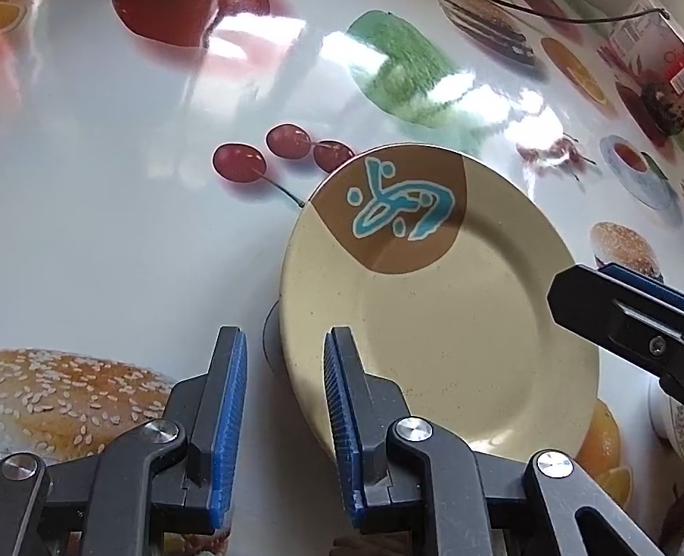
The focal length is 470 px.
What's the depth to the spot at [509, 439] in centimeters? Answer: The spot at [509, 439] sits about 16.4 cm away.
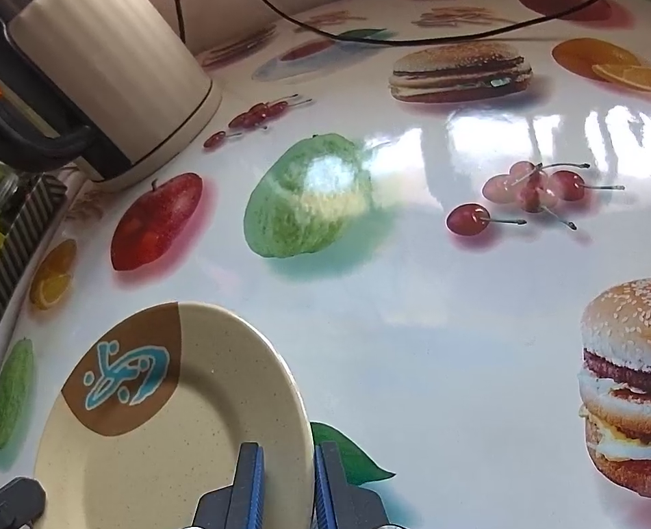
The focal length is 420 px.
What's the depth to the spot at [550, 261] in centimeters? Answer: The spot at [550, 261] sits about 15.1 cm away.
